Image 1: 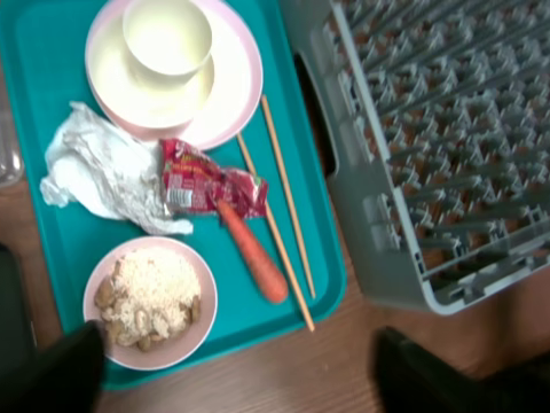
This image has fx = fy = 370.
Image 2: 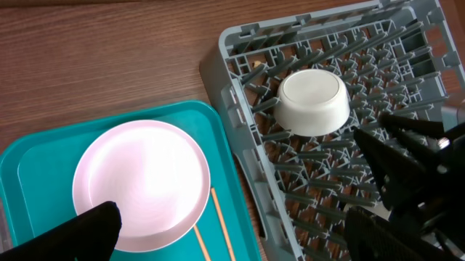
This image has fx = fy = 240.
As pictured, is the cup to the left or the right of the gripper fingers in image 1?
left

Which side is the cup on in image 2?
right

